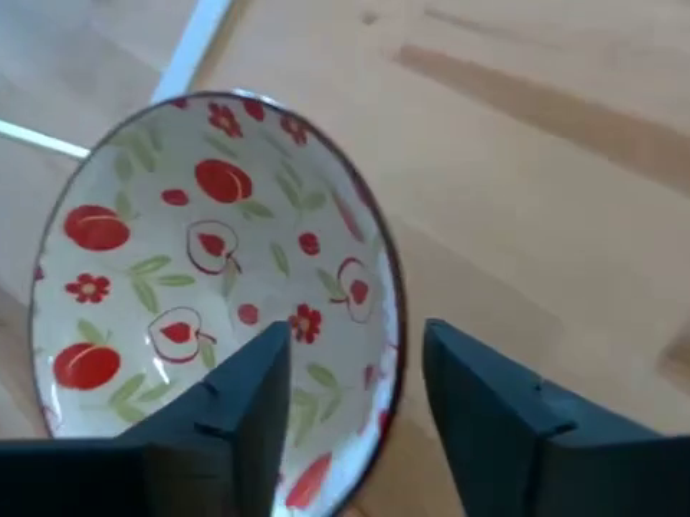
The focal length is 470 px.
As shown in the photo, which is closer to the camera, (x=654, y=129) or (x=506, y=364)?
(x=506, y=364)

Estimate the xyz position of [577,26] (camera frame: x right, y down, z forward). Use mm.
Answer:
(68, -69, 141)

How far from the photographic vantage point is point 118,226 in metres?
0.151

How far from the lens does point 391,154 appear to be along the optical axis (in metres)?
0.160

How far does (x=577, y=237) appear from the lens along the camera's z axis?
137 millimetres

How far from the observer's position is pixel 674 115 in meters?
0.130

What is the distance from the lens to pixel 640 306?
0.130 m

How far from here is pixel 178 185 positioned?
0.499 ft

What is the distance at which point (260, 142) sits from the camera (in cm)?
12.9

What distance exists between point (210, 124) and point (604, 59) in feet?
0.374

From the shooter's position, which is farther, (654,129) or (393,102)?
(393,102)

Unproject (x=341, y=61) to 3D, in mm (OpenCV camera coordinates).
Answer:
(-2, -72, 170)

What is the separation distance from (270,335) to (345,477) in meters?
0.037

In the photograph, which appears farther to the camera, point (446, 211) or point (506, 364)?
point (446, 211)

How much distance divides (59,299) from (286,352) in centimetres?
9.8

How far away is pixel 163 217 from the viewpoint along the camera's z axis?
158 mm

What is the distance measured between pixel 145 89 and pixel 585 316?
19.8 centimetres
